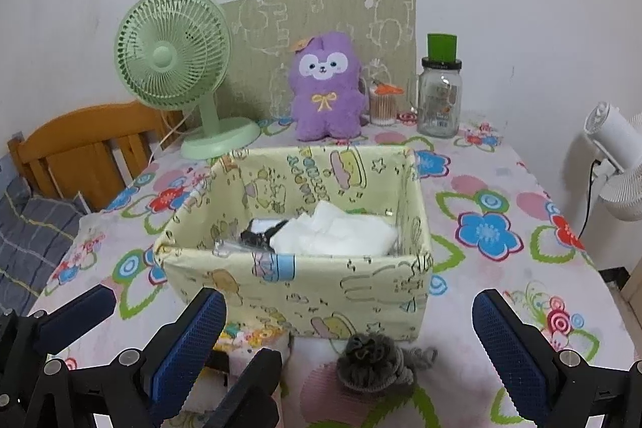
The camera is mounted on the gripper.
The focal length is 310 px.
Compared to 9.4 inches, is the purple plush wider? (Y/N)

N

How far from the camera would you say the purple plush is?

Approx. 20.4 inches

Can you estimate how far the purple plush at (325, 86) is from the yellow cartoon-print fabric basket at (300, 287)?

Approx. 16.5 inches

